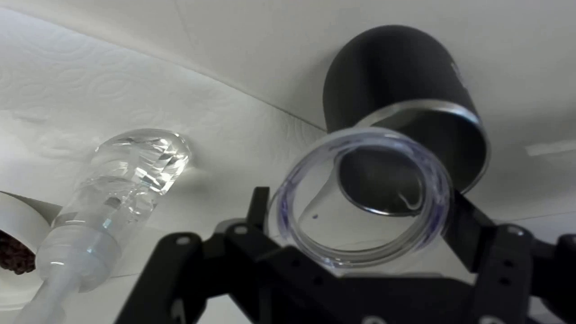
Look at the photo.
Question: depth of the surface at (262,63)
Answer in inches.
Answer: 10.1 inches

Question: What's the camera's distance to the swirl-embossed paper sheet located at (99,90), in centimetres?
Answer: 25.8 centimetres

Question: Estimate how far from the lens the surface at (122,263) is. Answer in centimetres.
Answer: 39.4 centimetres

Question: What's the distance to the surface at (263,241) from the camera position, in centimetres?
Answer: 11.0 centimetres

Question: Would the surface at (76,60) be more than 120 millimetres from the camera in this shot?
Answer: Yes

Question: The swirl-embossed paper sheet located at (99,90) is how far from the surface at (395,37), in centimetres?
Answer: 22.5 centimetres

